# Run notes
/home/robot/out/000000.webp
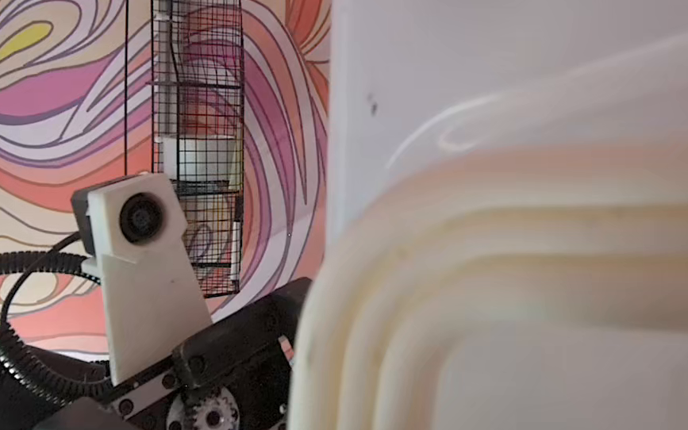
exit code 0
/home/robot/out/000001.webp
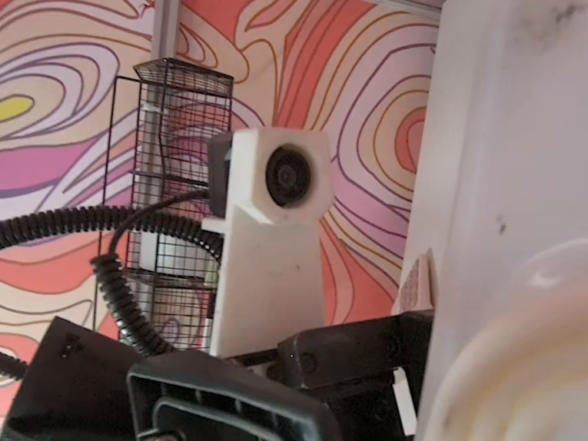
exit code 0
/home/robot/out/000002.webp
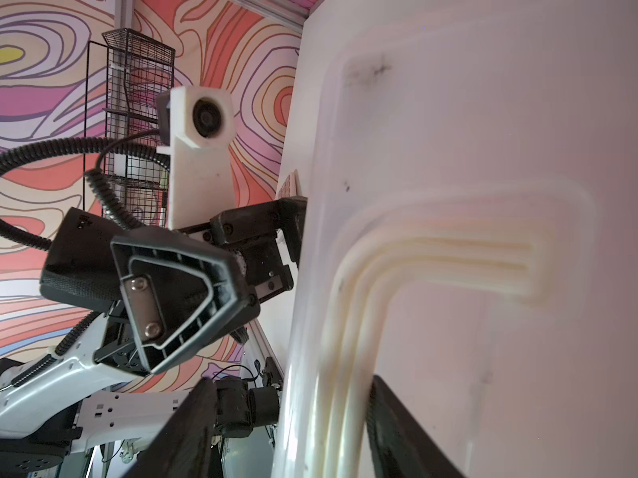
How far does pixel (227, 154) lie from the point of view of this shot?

181 mm

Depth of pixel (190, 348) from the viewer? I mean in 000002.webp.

105 mm

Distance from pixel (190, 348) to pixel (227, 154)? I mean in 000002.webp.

124 mm

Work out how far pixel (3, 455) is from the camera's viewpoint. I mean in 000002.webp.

243 mm

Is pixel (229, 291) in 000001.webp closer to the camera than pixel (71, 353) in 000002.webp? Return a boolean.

true

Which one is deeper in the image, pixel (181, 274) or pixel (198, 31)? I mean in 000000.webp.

pixel (198, 31)

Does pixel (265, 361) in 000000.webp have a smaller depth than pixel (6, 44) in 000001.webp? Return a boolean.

true

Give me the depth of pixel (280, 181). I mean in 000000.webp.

788 mm

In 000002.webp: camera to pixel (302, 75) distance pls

613 mm

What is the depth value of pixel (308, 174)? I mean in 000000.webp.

791 mm

